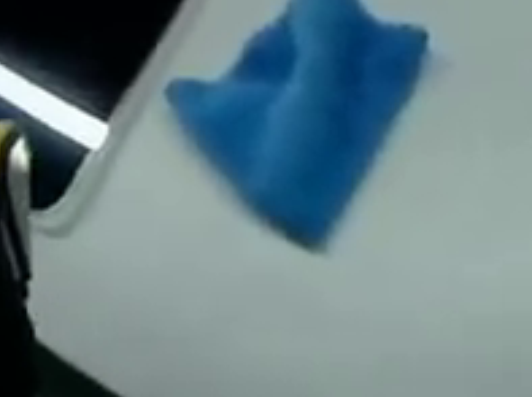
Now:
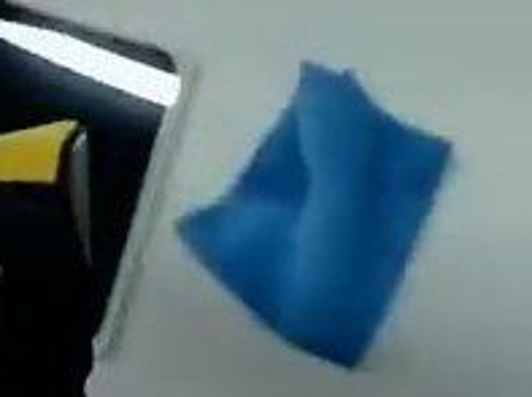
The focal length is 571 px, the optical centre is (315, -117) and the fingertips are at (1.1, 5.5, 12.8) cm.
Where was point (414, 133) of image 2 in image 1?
[393, 29]
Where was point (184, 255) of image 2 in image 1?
[171, 117]
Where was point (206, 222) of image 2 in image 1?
[195, 93]
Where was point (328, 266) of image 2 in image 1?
[300, 142]
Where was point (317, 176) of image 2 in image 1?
[301, 61]
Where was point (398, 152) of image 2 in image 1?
[375, 47]
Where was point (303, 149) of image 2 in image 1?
[293, 32]
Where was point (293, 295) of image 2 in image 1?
[263, 166]
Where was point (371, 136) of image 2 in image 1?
[351, 32]
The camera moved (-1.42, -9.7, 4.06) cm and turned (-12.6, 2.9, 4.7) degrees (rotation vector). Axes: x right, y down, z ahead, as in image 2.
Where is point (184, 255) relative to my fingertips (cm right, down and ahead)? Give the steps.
Match in image 1: (171, 117)
Lens distortion: too large to triangulate
Estimated depth ≈ 20.8 cm
Right of the camera ≈ -5.8 cm
Down from the camera ≈ 16.4 cm
From the fingertips = (right, down, depth) - fingertips = (-5.8, 16.4, 20.8) - (1.1, 5.5, 12.8) = (-6.9, 10.9, 8.0) cm
Is that point where the fingertips would close? no
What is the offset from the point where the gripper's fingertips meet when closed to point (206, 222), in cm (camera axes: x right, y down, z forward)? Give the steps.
Match in image 1: (195, 93)
Lens distortion: too large to triangulate
Estimated depth ≈ 20.4 cm
Right of the camera ≈ -4.5 cm
Down from the camera ≈ 14.1 cm
From the fingertips = (right, down, depth) - fingertips = (-4.5, 14.1, 20.4) - (1.1, 5.5, 12.8) = (-5.6, 8.6, 7.6) cm
Is that point where the fingertips would close? no
